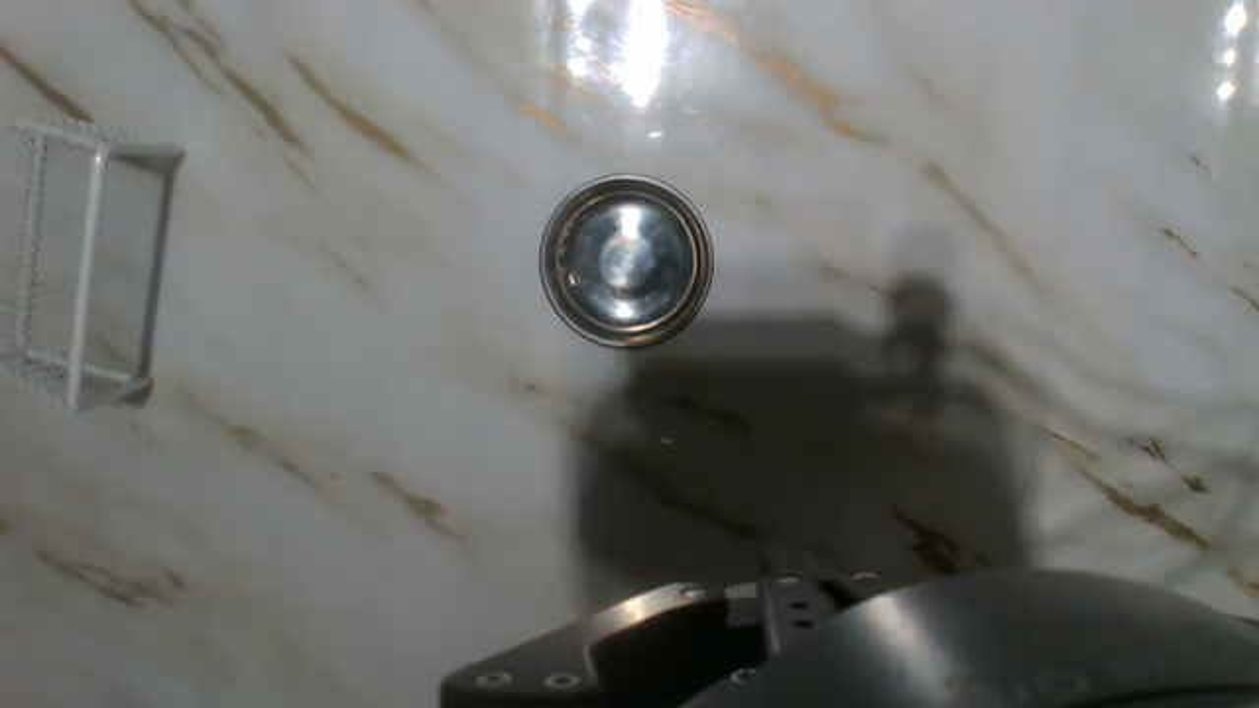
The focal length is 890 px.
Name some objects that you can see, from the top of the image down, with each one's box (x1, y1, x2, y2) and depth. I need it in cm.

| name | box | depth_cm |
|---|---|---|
| white wire mesh basket | [0, 120, 183, 411] | 40.8 |
| round metal bowl | [541, 175, 712, 348] | 41.1 |

